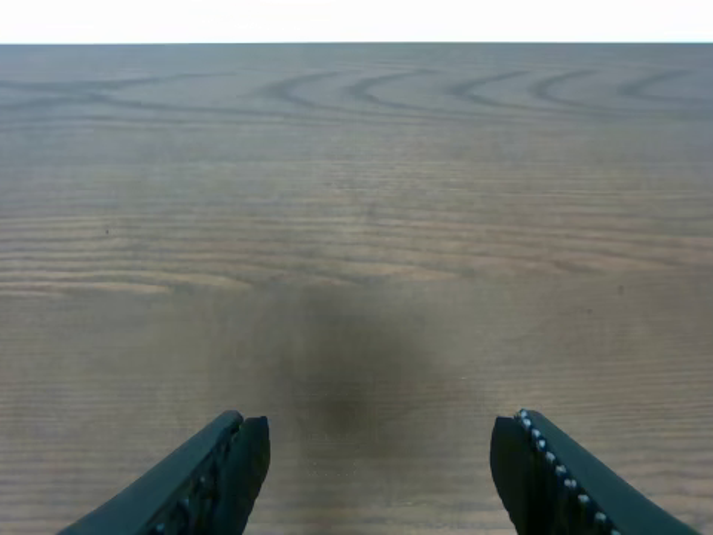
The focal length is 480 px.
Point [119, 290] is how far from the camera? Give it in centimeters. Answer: 37.4 cm.
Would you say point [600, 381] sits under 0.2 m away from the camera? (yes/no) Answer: no
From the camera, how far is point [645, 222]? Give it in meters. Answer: Maybe 0.414 m.
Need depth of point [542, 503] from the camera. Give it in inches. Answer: Roughly 3.1 in.
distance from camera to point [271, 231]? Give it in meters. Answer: About 0.409 m.
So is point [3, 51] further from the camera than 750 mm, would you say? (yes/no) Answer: no
